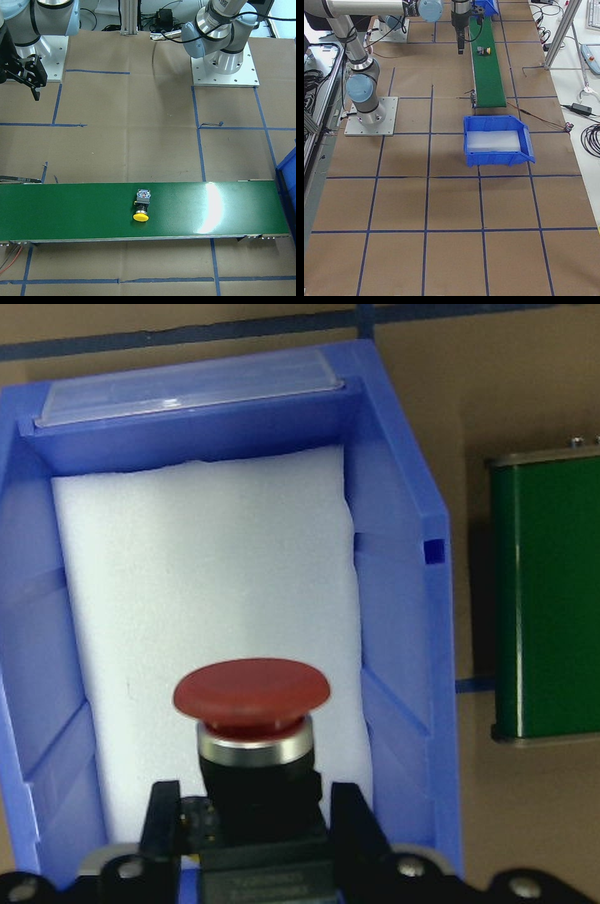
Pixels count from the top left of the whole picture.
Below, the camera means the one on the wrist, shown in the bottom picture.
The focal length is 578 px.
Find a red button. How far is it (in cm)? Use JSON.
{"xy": [252, 718], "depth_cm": 15.3}
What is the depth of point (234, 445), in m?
0.319
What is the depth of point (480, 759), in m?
0.390
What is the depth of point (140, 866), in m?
0.112
